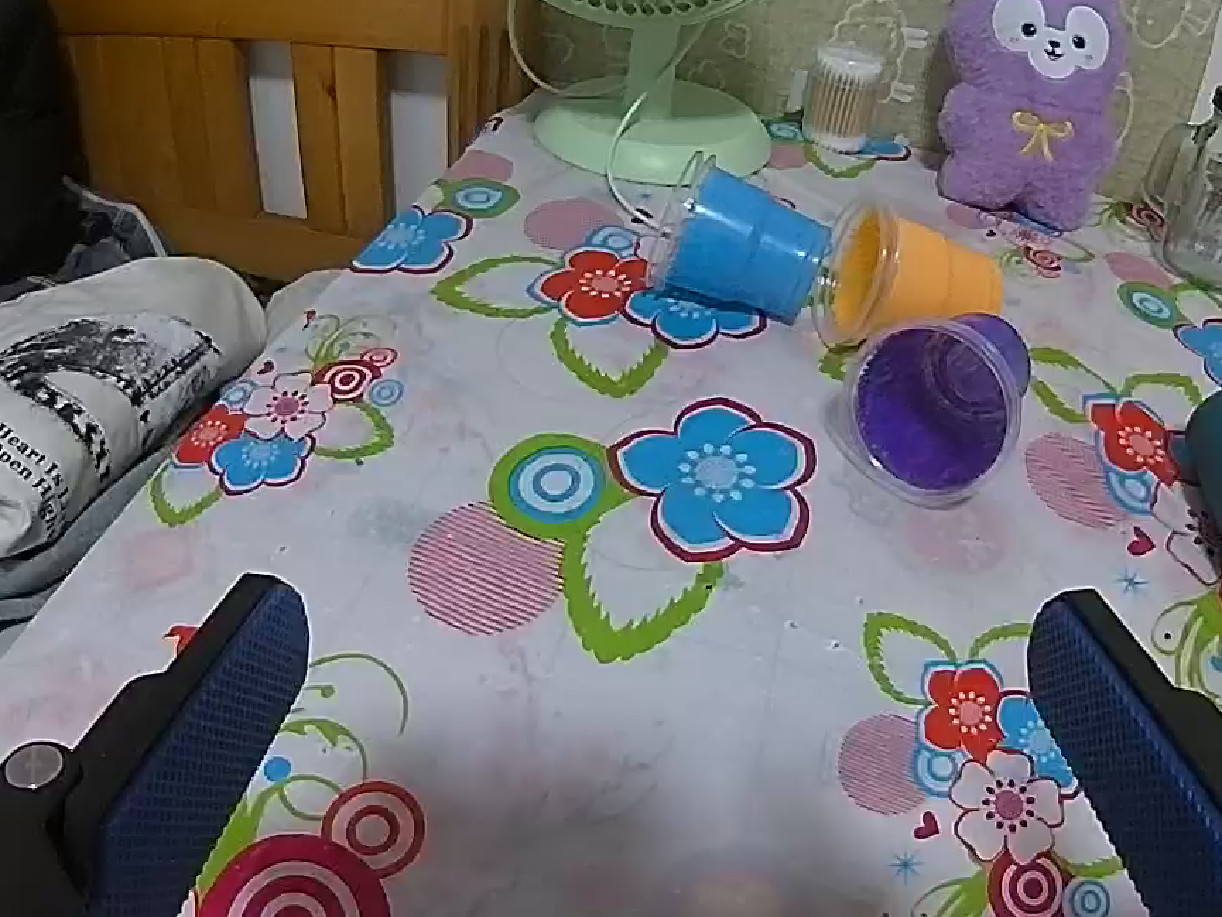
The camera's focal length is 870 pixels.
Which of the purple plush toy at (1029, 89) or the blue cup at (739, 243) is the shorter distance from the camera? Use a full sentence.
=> Of the purple plush toy at (1029, 89) and the blue cup at (739, 243), the lower depth value goes to the blue cup.
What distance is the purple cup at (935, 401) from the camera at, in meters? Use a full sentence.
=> The camera is separated from the purple cup at (935, 401) by 0.382 m.
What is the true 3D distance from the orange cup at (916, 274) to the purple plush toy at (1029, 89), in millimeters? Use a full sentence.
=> The distance separating the orange cup at (916, 274) and the purple plush toy at (1029, 89) is roughly 256 mm.
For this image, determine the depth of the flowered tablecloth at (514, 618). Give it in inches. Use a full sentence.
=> Measured from the camera, the flowered tablecloth at (514, 618) is 11.4 in away.
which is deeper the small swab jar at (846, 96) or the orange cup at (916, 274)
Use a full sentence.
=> As for the small swab jar at (846, 96) and the orange cup at (916, 274), the farther away is the small swab jar.
